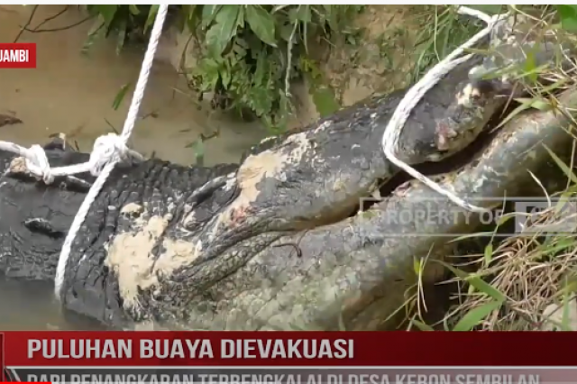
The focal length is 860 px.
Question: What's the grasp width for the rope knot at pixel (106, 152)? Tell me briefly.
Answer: Something like 4 centimeters.

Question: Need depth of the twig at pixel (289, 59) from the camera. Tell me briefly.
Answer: Depth: 127 centimeters.

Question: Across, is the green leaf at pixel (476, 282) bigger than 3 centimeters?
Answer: no

